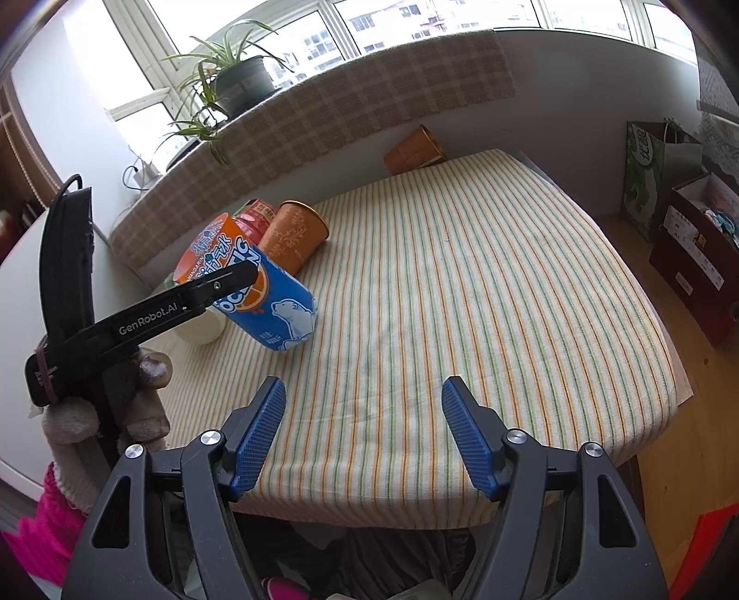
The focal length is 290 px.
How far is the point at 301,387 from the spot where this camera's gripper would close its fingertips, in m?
0.115

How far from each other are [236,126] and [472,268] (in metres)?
0.424

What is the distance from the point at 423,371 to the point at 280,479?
13.5 cm

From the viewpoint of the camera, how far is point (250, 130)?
374 millimetres

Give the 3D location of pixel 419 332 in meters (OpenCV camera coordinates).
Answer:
(0.043, 0.019, 0.216)

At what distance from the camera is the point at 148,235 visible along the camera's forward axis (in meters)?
0.509

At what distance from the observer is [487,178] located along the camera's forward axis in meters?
0.308

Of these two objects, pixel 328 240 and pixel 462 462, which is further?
pixel 328 240

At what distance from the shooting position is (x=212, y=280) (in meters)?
0.153

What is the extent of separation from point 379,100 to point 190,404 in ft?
1.597

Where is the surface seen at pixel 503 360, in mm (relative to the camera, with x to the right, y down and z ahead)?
(95, 36, 174)

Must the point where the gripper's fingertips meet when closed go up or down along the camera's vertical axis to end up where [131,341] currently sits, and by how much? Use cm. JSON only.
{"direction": "up", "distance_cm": 2.0}

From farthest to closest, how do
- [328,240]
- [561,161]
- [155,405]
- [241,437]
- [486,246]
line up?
[561,161], [328,240], [486,246], [155,405], [241,437]

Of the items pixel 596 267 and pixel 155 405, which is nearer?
pixel 155 405

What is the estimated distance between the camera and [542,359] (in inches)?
6.37

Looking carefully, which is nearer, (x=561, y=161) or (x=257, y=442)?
(x=257, y=442)

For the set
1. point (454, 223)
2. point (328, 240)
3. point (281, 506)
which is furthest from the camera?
point (328, 240)

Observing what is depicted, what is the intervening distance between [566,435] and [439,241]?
0.209 m

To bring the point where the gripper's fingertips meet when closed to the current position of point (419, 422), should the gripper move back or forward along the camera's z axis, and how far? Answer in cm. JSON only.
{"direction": "forward", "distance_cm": 4.4}

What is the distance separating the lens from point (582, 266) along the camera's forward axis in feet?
0.607

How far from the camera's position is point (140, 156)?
1.816 feet

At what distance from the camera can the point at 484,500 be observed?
0.132m

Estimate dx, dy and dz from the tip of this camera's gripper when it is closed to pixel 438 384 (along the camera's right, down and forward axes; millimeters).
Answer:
(50, 16, 55)

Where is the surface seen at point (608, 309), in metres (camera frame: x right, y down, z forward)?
(0.182, 0.002, 0.154)

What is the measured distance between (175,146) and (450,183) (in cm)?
114.9

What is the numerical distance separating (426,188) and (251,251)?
25.4 centimetres

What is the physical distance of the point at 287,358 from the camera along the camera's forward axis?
25.5cm
